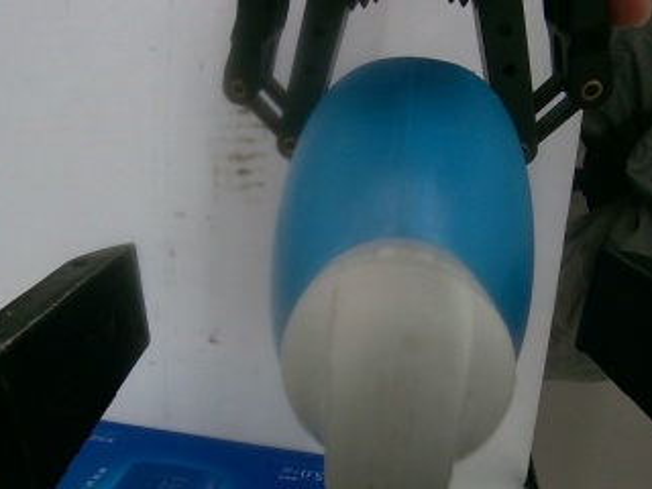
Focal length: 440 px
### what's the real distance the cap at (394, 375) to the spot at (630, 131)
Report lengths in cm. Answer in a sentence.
As the crow flies, the cap at (394, 375) to the spot at (630, 131) is 52.8 cm.

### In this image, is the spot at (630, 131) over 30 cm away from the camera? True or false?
True

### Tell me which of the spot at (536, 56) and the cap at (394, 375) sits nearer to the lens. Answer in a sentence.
From the camera's viewpoint, the closer of the spot at (536, 56) and the cap at (394, 375) is the cap at (394, 375).

